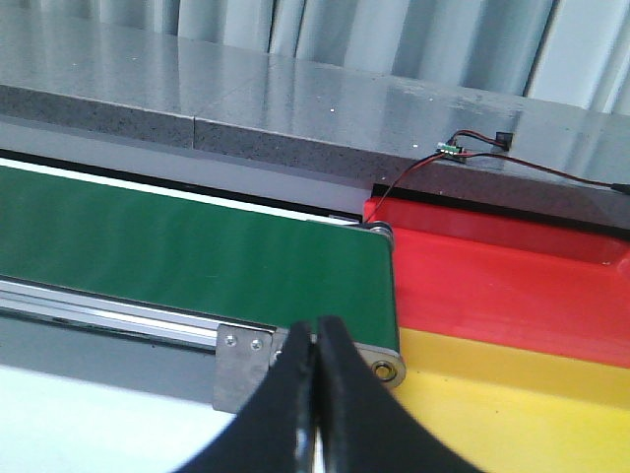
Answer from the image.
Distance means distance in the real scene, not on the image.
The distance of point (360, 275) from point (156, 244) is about 0.152 meters.
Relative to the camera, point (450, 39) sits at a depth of 1.074 meters.
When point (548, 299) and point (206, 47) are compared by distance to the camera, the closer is point (548, 299).
